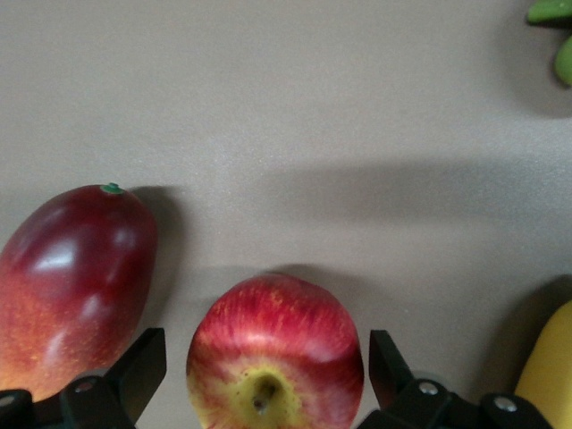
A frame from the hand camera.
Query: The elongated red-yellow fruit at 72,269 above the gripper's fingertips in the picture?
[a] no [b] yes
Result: b
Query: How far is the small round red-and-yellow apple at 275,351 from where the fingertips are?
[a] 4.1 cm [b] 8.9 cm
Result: a
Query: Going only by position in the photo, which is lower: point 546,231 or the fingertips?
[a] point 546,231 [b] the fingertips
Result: b
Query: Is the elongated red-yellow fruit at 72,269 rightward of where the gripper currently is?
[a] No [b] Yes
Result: a
